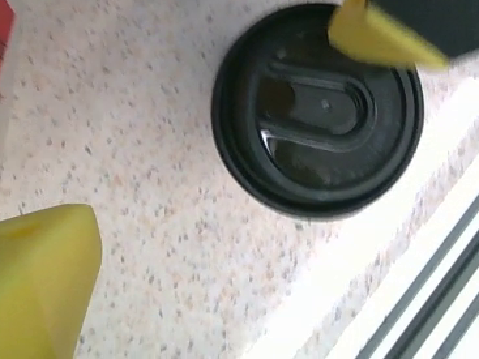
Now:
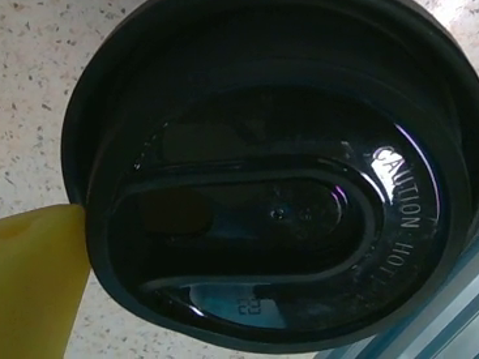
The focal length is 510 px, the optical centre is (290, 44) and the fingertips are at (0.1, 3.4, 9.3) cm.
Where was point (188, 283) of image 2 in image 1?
[272, 134]
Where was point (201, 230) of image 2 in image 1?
[286, 112]
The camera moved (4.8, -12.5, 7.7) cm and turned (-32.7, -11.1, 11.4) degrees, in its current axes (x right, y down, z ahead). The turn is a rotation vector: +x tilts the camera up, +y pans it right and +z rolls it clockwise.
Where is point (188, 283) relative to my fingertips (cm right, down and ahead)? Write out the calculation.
In image 1: (272, 134)
Lens distortion: small
Corrected for the turn = (272, 134) rotated by (32.7, 11.1, -11.4) degrees = (364, -178)
Disparity in y = -178 - 283 = -461 px
Pixels from centre = -178 - 44 = -222 px
Depth = (focal length · move down - pixels from centre · move ahead) / disparity = (510 · (-12.5) - (-222) · 7.7) / (-461) = (-6375 - (-1709.4)) / (-461) = -4665.6 / (-461) = 10.1 cm
Right of the camera = (x - centre x) · depth / focal length = (188 - 290) · 10.1 / 510 = -2.0 cm
Down from the camera = (y - centre y) · depth / focal length = (283 - 44) · 10.1 / 510 = 4.7 cm
From the fingertips = (right, down, depth) - fingertips = (-2.0, 4.7, 10.1) - (0.1, 3.4, 9.3) = (-2.1, 1.3, 0.8) cm
Between the fingers? maybe
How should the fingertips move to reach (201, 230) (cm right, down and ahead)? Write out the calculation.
In image 1: (286, 112)
Lens distortion: small
Corrected for the turn = (286, 112) rotated by (32.7, 11.1, -11.4) degrees = (376, -207)
Disparity in y = -207 - 230 = -437 px
Pixels from centre = -207 - 44 = -251 px
Depth = (focal length · move down - pixels from centre · move ahead) / disparity = (510 · (-12.5) - (-251) · 7.7) / (-437) = (-6375 - (-1932.7)) / (-437) = -4442.3 / (-437) = 10.2 cm
Right of the camera = (x - centre x) · depth / focal length = (201 - 290) · 10.2 / 510 = -1.8 cm
Down from the camera = (y - centre y) · depth / focal length = (230 - 44) · 10.2 / 510 = 3.7 cm
From the fingertips = (right, down, depth) - fingertips = (-1.8, 3.7, 10.2) - (0.1, 3.4, 9.3) = (-1.9, 0.3, 0.9) cm
Between the fingers? maybe
